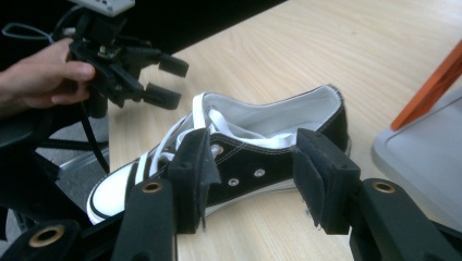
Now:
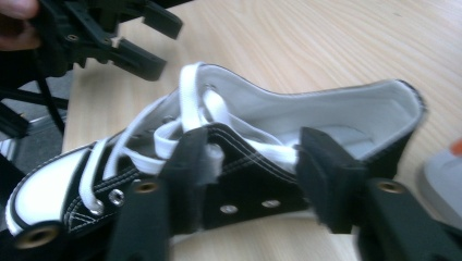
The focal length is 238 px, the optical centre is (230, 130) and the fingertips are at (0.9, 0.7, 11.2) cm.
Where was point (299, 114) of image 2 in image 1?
[277, 117]
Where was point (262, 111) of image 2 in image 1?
[250, 118]
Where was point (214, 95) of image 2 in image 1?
[215, 112]
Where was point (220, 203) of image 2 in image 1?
[227, 179]
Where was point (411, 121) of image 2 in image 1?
[337, 107]
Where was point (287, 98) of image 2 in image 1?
[263, 107]
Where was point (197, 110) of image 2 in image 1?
[205, 123]
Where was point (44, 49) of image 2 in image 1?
[92, 99]
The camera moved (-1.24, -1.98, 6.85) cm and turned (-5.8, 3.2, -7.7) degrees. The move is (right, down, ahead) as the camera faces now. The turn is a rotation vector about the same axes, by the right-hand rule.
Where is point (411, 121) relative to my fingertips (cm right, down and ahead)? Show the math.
Same point in image 1: (337, 107)
Lens distortion: small
With the camera's turn undone = (337, 107) rotated by (5.8, -3.2, 7.7) degrees = (326, 97)
Parallax in x = 326 - 411 = -85 px
Pixels from centre = 326 - 230 = 96 px
Depth = (focal length · move right - pixels from centre · move ahead) / parallax = (238 · (-1.24) - 96 · 6.85) / (-85) = (-295.12 - 657.6) / (-85) = -952.72 / (-85) = 11.2 cm
Right of the camera = (x - centre x) · depth / focal length = (411 - 230) · 11.2 / 238 = 8.5 cm
Down from the camera = (y - centre y) · depth / focal length = (121 - 130) · 11.2 / 238 = -0.4 cm
Offset = (right, down, depth) - fingertips = (8.5, -0.4, 11.2) - (0.9, 0.7, 11.2) = (7.6, -1.1, 0.0) cm
Would the fingertips close on that exact spot? no
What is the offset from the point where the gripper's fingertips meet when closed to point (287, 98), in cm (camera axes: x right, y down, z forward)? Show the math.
Same point in image 1: (263, 107)
Lens distortion: small
With the camera's turn undone = (263, 107) rotated by (5.8, -3.2, 7.7) degrees = (254, 86)
Parallax in x = 254 - 287 = -33 px
Pixels from centre = 254 - 230 = 24 px
Depth = (focal length · move right - pixels from centre · move ahead) / parallax = (238 · (-1.24) - 24 · 6.85) / (-33) = (-295.12 - 164.4) / (-33) = -459.52 / (-33) = 13.9 cm
Right of the camera = (x - centre x) · depth / focal length = (287 - 230) · 13.9 / 238 = 3.3 cm
Down from the camera = (y - centre y) · depth / focal length = (98 - 130) · 13.9 / 238 = -1.9 cm
Offset = (right, down, depth) - fingertips = (3.3, -1.9, 13.9) - (0.9, 0.7, 11.2) = (2.4, -2.6, 2.7) cm
Would the fingertips close on that exact spot? no
